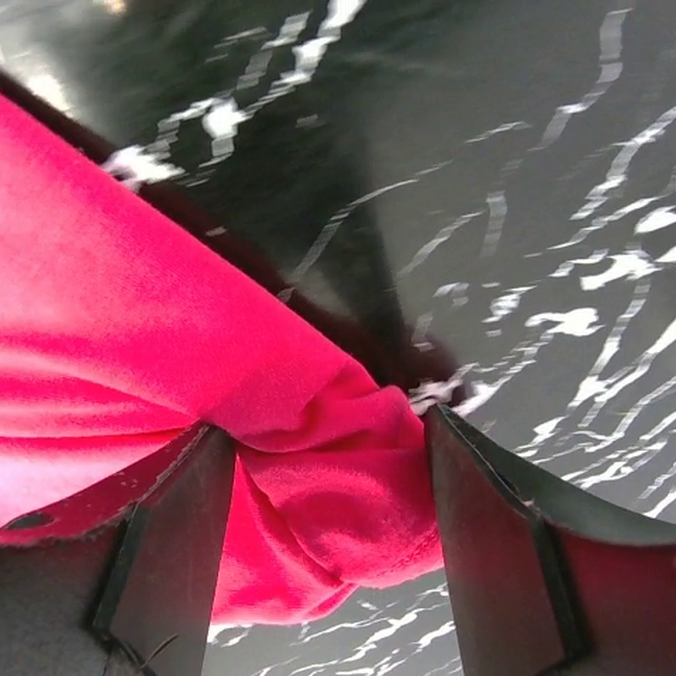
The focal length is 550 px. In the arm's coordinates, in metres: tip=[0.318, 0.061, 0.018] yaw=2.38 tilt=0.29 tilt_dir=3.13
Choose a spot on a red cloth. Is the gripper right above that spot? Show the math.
Red cloth: at (62, 330)
Where the gripper would land: (328, 415)
Offset right in the image ≈ -0.057 m
Offset up in the image ≈ 0.040 m
Image right, in the arm's axes = (cos(yaw), sin(yaw)) = (cos(2.38), sin(2.38)) = (-0.724, 0.690)
Image up, in the arm's axes = (-sin(yaw), cos(yaw)) = (-0.690, -0.724)
Move = offset right × image right + offset up × image up = -0.057 × (-0.724, 0.690) + 0.040 × (-0.690, -0.724) = (0.014, -0.068) m
New position = tip + move = (0.318, 0.061) + (0.014, -0.068) = (0.332, -0.007) m
Distance to move = √(0.014² + (-0.068)²) = 0.069 m
Lined up (within 0.02 m)? 0.069 ≥ 0.02, so no
